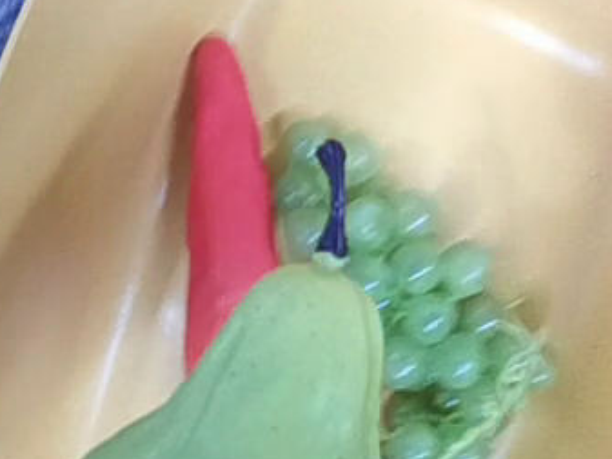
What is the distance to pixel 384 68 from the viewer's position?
0.773ft

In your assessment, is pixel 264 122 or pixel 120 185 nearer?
pixel 120 185

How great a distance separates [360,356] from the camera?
0.088m

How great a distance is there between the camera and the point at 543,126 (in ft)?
0.774

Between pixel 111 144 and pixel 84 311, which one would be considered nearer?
pixel 111 144

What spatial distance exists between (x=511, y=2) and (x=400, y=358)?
140 millimetres

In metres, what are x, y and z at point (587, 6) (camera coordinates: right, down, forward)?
(0.106, -0.080, 0.205)

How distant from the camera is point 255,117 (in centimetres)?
22.4

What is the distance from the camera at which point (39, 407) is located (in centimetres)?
21.5

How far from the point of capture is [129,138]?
20.6 cm

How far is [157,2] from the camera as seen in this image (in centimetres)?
17.9

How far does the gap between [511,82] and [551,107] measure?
0.76 inches

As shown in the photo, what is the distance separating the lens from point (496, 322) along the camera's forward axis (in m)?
0.208

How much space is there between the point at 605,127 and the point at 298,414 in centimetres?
20.9

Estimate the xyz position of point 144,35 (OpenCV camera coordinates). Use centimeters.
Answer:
(-4.9, -6.0, 18.1)

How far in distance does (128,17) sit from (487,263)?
14.1 cm

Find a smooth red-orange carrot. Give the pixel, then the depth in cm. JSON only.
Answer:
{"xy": [224, 214], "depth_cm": 21.2}

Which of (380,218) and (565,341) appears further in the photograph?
(565,341)
